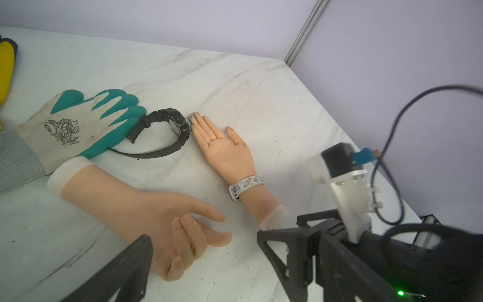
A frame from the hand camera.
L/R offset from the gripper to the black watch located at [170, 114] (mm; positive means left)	116
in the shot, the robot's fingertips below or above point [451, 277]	above
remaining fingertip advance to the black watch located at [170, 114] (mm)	224
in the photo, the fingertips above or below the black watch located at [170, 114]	below
